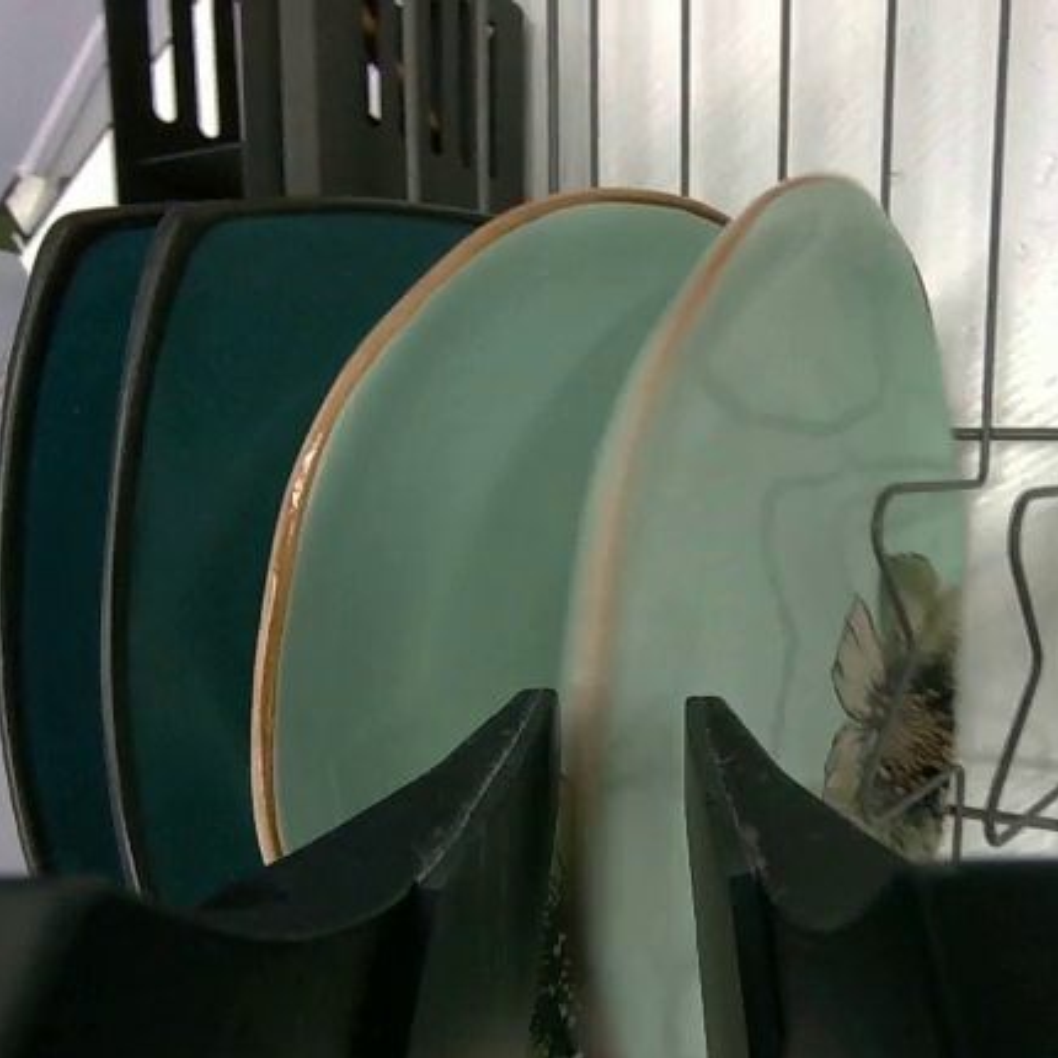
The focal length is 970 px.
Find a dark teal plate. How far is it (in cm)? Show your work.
Location: (259, 301)
Opposite edges: (120, 812), (329, 202)
Span in pixels = √((329 - 120)² + (812 - 202)²) = 645 px
Actual span ≈ 11.3 cm
Depth = focal length · actual span / span in pixels = 970 · 11.3 / 645 = 17.0 cm
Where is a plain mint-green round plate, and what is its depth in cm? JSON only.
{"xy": [783, 394], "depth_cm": 17.9}
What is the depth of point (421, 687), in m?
0.158
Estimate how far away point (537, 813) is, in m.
0.128
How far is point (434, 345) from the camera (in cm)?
15.8
